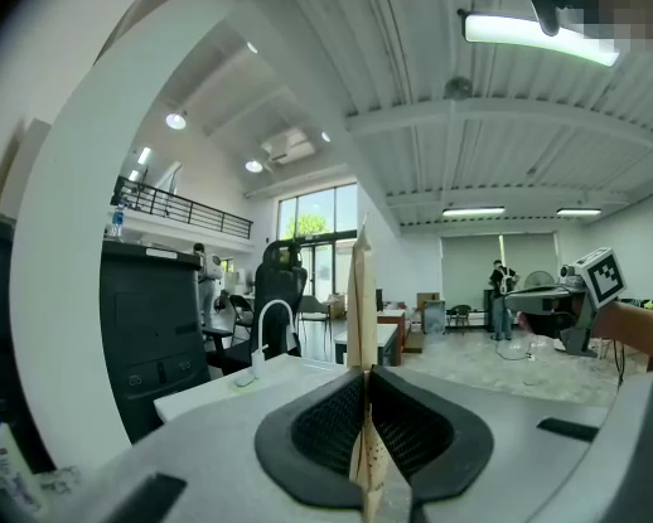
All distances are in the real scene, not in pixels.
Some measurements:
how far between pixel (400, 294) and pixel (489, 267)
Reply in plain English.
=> Measured in 3D, the distance from pixel (400, 294) to pixel (489, 267) is 2.57 m.
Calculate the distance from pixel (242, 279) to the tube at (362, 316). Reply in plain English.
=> A string stretched from pixel (242, 279) to the tube at (362, 316) would measure 6.82 m.
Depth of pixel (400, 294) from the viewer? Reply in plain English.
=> From the viewpoint of this photo, pixel (400, 294) is 4.73 m away.
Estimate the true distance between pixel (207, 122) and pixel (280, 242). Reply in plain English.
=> Taking depth into account, pixel (207, 122) and pixel (280, 242) are 6.05 m apart.
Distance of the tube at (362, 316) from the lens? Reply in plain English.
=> The tube at (362, 316) is at a depth of 0.11 m.
